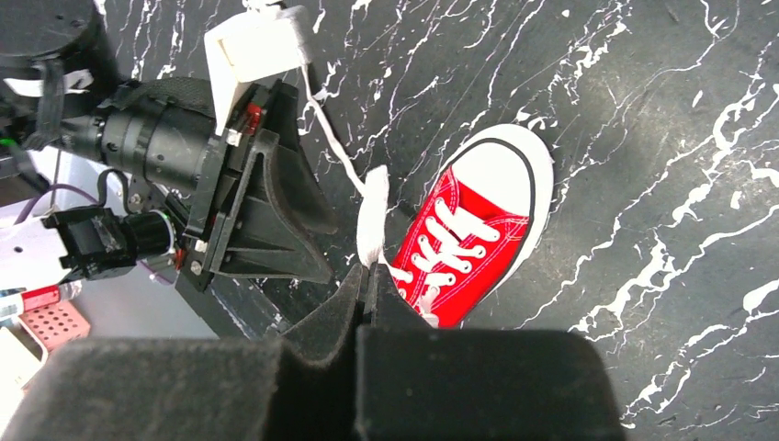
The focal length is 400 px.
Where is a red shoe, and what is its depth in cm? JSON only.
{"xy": [474, 231], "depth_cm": 29.2}
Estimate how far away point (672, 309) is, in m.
0.280
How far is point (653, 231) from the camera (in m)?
0.277
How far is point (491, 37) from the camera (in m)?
0.304
